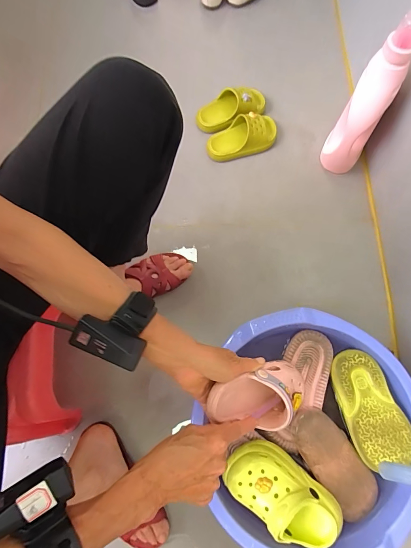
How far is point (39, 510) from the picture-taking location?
270 mm

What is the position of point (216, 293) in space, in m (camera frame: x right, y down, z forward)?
(0.030, 0.046, 0.686)

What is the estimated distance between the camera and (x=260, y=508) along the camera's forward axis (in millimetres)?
406

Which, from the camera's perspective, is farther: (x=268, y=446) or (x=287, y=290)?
(x=287, y=290)

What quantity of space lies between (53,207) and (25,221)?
0.336ft

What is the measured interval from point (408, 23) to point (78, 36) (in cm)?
136.5

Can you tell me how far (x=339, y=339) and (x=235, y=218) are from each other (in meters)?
0.358

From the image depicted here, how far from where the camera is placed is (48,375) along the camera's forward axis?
54.5 cm

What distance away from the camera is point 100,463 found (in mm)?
502

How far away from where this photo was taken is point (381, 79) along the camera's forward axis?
1.757 ft

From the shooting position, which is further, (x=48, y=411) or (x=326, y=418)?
(x=48, y=411)

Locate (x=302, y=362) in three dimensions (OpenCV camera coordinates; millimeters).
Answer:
(163, 148, 500)

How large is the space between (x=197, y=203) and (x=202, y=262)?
14.2cm

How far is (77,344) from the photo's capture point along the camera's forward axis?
1.020ft

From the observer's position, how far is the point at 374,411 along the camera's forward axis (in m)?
0.454

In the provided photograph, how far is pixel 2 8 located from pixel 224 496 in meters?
1.918

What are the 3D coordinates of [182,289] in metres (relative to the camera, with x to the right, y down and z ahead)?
(-0.047, 0.038, 0.706)

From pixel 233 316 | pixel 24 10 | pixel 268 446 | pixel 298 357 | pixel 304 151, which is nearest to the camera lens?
pixel 268 446

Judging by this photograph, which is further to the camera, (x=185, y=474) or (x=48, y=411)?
(x=48, y=411)

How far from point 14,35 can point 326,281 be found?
1688 millimetres

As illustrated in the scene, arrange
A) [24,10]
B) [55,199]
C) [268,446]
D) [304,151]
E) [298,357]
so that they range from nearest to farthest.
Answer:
[55,199] < [268,446] < [298,357] < [304,151] < [24,10]

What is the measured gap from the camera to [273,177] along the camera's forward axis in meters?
0.750

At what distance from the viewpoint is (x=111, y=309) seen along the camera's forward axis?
1.122 feet
